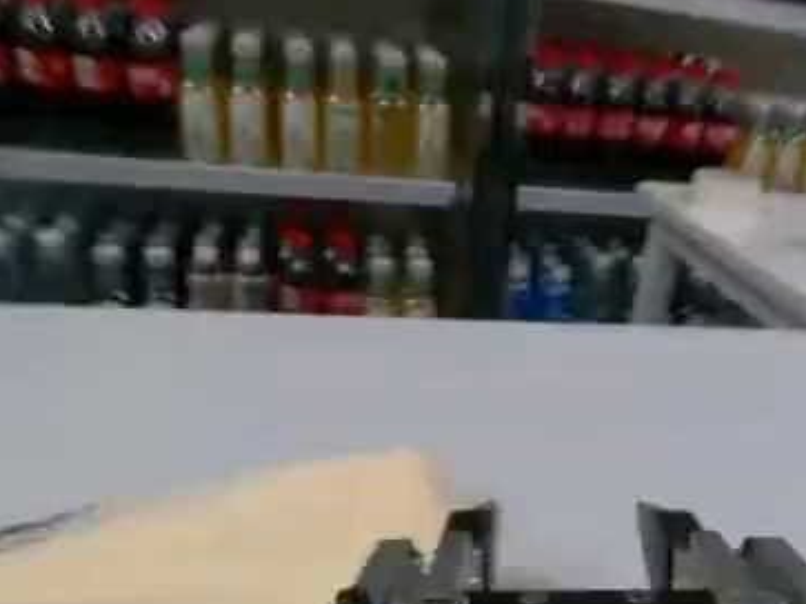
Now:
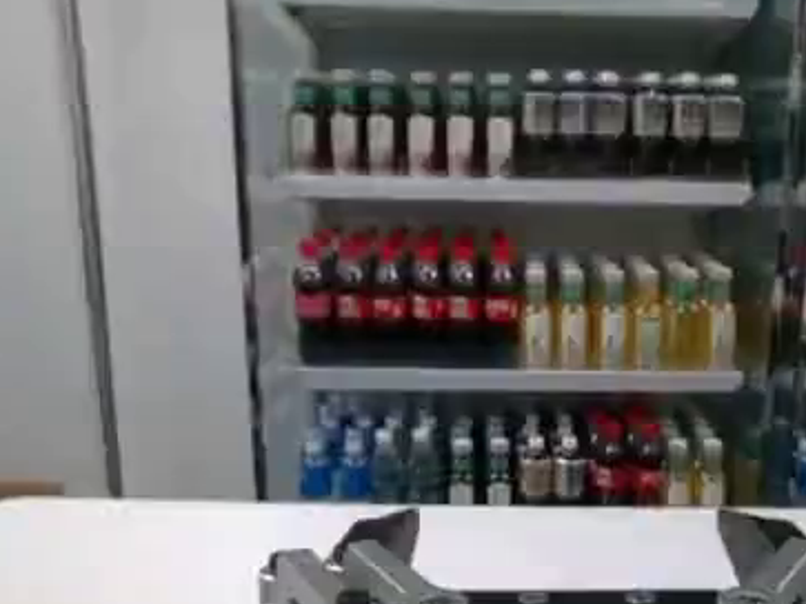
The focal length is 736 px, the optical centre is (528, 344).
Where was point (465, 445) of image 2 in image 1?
[114, 254]
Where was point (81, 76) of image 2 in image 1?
out of view
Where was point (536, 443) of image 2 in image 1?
[205, 255]
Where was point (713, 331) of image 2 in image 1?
[422, 133]
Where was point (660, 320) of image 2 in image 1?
[359, 114]
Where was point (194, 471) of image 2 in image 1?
out of view
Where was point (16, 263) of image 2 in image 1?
out of view
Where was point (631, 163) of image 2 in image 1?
out of view
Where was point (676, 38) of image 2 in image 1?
out of view
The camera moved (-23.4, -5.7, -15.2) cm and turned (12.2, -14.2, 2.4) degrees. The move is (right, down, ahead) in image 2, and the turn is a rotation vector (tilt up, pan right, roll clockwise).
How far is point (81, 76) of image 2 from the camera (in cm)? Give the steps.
In image 1: out of view, so can't triangulate
Estimated depth ≈ 185.7 cm
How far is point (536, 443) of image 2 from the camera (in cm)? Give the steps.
In image 1: (205, 255)
Lens distortion: small
Corrected for the turn = (205, 255) rotated by (-12.2, 14.2, -2.4) degrees = (406, 423)
Shift in x = 406 - 536 = -130 px
Pixels from centre = 406 - 528 = -122 px
Depth = (focal length · move right - pixels from centre · move ahead) / shift = (736 · (-23.4) - (-122) · (-15.2)) / (-130) = (-17222.4 - 1854.4) / (-130) = -19076.8 / (-130) = 146.7 cm
